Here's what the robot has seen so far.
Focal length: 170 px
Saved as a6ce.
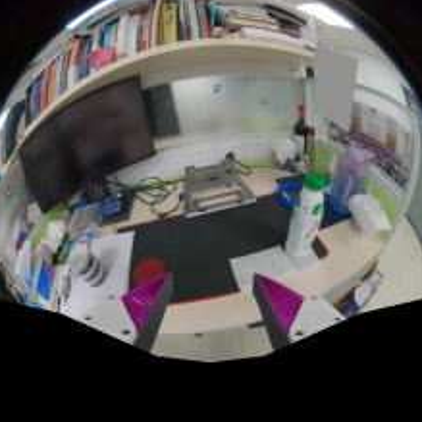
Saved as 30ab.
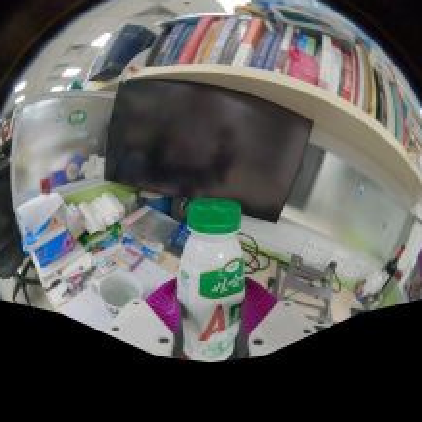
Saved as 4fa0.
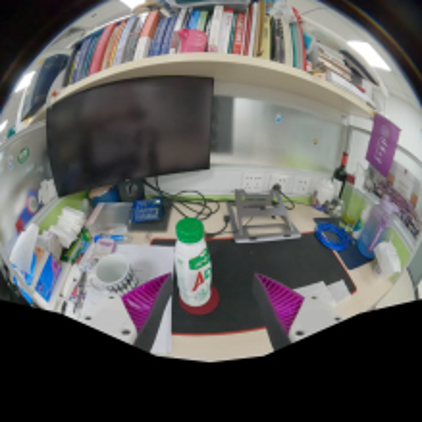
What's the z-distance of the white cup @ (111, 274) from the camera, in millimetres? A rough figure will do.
304 millimetres
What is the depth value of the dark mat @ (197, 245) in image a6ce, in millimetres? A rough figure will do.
432 millimetres
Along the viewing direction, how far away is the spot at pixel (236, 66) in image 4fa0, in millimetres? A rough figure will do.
284 millimetres
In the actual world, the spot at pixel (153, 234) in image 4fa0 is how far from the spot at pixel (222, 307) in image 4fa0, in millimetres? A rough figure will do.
319 millimetres
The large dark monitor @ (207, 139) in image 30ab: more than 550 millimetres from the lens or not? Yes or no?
no
